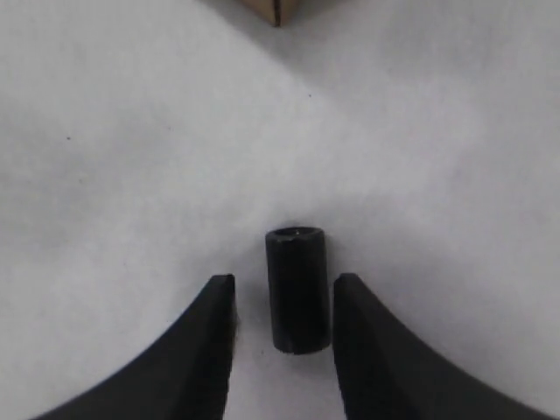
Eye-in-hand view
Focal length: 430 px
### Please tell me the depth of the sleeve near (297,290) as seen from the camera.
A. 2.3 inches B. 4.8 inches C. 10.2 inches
B

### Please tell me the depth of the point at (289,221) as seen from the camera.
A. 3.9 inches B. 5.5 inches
B

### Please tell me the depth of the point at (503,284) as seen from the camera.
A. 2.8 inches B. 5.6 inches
B

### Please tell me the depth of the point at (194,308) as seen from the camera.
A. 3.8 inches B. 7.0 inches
A

